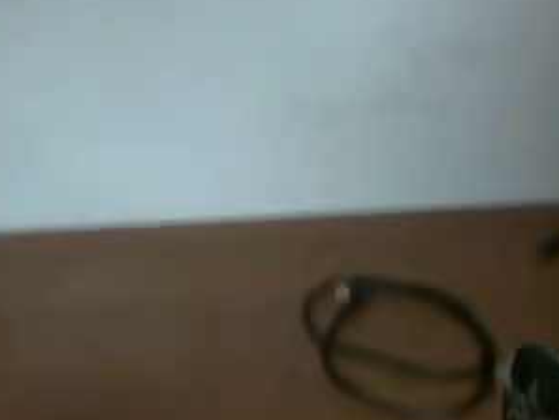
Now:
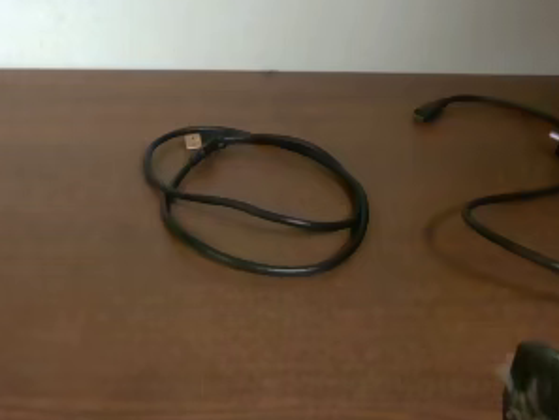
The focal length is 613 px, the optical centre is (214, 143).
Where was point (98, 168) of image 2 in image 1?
[269, 317]
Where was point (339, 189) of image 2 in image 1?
[470, 336]
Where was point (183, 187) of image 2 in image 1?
[338, 334]
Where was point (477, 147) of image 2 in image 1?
out of view
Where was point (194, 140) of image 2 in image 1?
[343, 286]
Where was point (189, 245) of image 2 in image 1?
[347, 390]
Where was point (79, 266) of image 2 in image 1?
[265, 408]
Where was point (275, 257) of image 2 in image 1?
[418, 400]
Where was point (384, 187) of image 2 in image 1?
[510, 330]
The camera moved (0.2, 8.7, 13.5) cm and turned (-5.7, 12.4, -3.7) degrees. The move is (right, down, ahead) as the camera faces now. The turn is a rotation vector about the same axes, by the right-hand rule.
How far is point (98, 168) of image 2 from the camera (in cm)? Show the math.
In image 1: (269, 317)
Lens distortion: small
Corrected for the turn = (269, 317) rotated by (5.7, -12.4, 3.7) degrees = (127, 252)
Parallax in y = 252 - 168 = 84 px
Pixels from centre = 252 - 143 = 109 px
Depth = (focal length × move down - pixels from centre × move ahead) / parallax = (613 × 8.7 - 109 × 13.5) / 84 = (5333.1 - 1471.5) / 84 = 3861.6 / 84 = 46.0 cm
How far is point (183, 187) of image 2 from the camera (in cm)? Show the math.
In image 1: (338, 334)
Lens distortion: small
Corrected for the turn = (338, 334) rotated by (5.7, -12.4, 3.7) degrees = (192, 269)
Parallax in y = 269 - 187 = 82 px
Pixels from centre = 269 - 143 = 126 px
Depth = (focal length × move down - pixels from centre × move ahead) / parallax = (613 × 8.7 - 126 × 13.5) / 82 = (5333.1 - 1701) / 82 = 3632.1 / 82 = 44.3 cm
